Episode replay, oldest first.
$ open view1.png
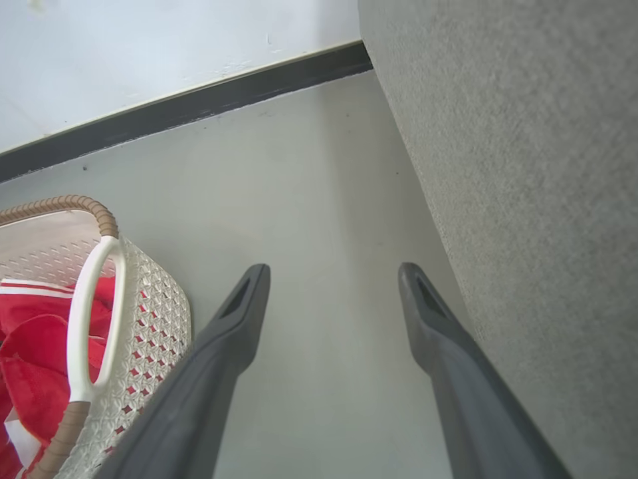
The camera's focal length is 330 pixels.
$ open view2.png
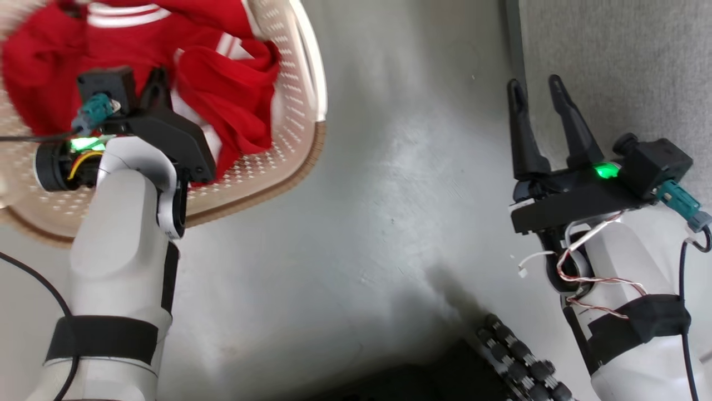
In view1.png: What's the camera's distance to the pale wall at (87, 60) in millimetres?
453 millimetres
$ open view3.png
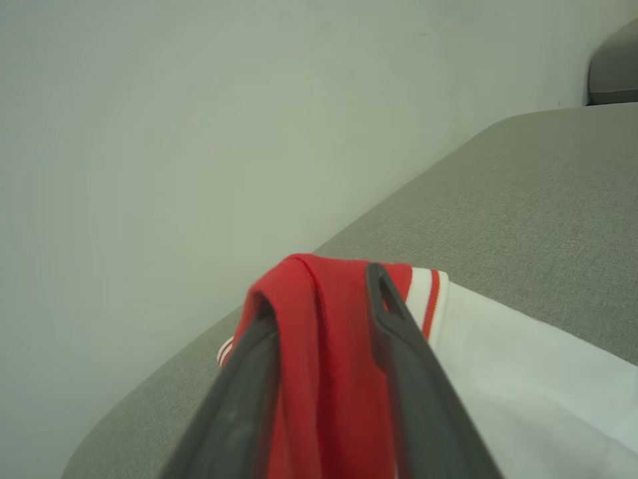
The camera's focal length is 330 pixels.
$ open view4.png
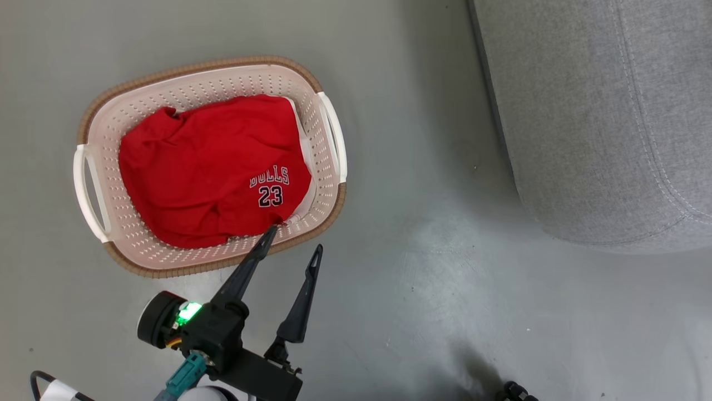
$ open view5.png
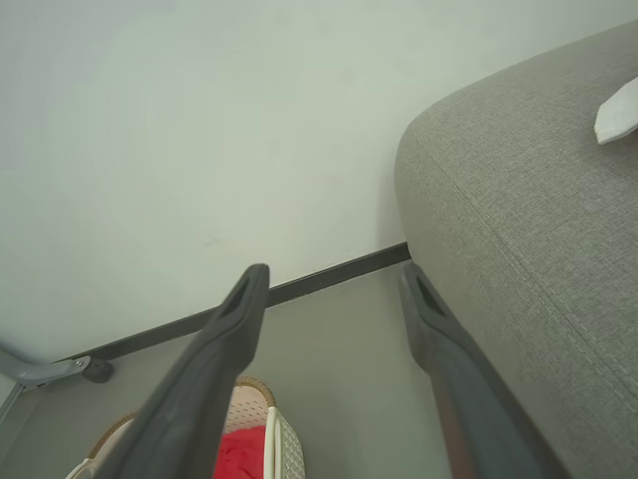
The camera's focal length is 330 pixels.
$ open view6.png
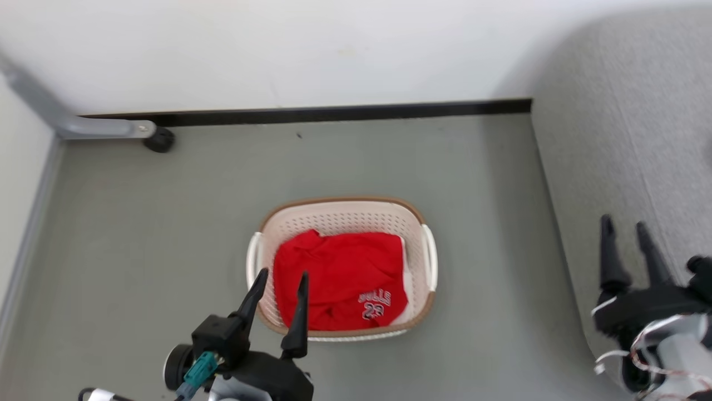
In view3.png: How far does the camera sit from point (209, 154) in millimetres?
403 millimetres
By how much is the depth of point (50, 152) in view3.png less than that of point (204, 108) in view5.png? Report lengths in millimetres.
170 millimetres
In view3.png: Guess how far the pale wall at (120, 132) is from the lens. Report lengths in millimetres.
350 millimetres
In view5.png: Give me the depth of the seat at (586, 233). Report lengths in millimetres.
176 millimetres
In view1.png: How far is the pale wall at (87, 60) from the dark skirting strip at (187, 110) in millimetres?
131 millimetres
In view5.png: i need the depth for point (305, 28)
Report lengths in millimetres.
436 millimetres
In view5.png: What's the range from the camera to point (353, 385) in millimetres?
514 millimetres
